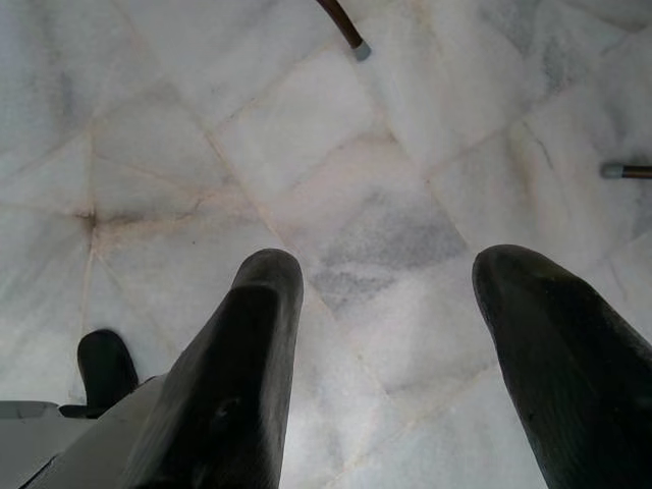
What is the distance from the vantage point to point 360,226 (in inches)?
26.99

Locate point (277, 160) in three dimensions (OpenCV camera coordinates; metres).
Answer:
(-0.085, -0.130, 0.679)

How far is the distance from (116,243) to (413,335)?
1.646 ft

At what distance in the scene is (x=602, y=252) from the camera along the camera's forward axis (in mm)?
749

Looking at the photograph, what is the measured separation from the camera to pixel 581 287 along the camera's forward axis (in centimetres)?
7.2

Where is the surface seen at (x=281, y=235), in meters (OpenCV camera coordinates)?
(-0.077, -0.005, 0.672)

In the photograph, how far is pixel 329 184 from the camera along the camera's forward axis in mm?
689

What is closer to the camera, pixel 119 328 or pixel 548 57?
pixel 119 328

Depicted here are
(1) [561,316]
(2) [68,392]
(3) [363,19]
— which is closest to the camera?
(1) [561,316]

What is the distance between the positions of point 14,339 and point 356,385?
53.6 centimetres

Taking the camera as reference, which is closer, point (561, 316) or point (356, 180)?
point (561, 316)

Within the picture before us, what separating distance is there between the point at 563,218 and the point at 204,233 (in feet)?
2.073

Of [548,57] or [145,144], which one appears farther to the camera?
[548,57]

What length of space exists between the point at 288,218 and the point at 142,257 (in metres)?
0.241

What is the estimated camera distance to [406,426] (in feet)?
2.206

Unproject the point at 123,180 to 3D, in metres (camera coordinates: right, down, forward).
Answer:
(-0.327, -0.093, 0.649)

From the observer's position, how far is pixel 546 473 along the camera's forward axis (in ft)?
0.241

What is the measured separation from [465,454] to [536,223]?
1.368 ft

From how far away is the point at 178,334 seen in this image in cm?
64.7

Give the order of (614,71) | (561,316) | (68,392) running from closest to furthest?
(561,316) → (68,392) → (614,71)

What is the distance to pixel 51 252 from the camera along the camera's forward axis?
2.084 feet

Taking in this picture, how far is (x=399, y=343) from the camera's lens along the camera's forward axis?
679mm

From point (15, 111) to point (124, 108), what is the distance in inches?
6.41
